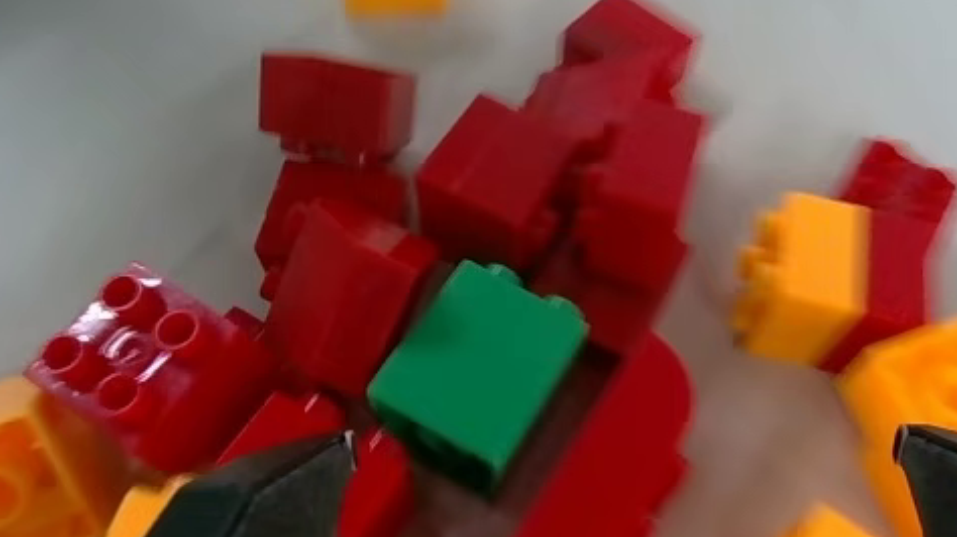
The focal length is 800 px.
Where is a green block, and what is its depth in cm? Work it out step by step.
Location: (471, 378)
Endpoints: (420, 458), (522, 286)
Apparent span = sqrt((522 - 420)^2 + (458 - 286)^2) = 200 px
Real span ≈ 4.0 cm
Depth = focal length * real span / apparent span = 800 * 4.0 / 200 = 16.0 cm
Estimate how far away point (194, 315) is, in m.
0.145
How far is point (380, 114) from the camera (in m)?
0.171
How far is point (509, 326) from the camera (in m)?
0.155
